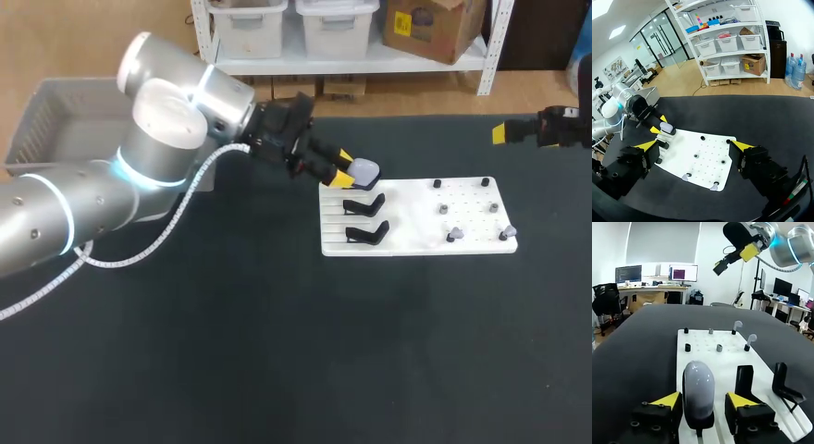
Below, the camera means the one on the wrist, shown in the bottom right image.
the pale grey earbud case at pixel 698,392 measured width ... 0.025 m
the pale grey earbud case at pixel 698,392 z distance from camera ... 0.097 m
